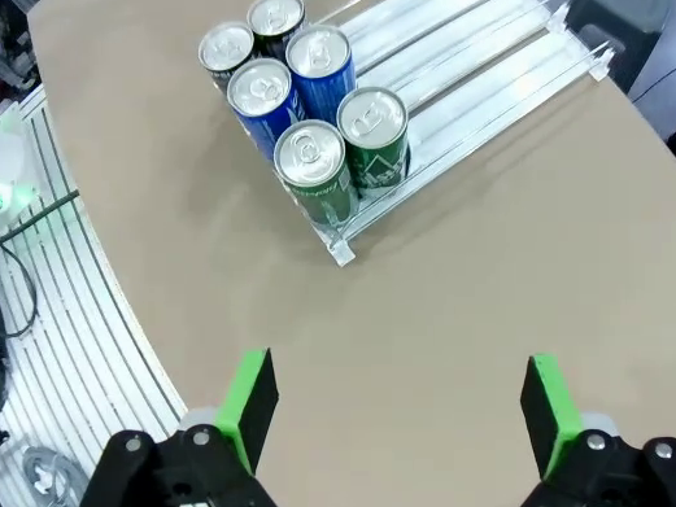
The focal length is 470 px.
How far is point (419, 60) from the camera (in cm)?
49.6
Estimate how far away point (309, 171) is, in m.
0.327
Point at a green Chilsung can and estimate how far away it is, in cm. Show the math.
Pixel: (309, 153)
Edge pixels: (284, 181), (346, 167)
Apparent size = sqrt((346 - 284)^2 + (181 - 167)^2) = 64 px
Actual size: about 4.6 cm
Depth = focal length * actual size / apparent size = 470 * 4.6 / 64 = 33.8 cm
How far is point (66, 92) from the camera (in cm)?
51.6
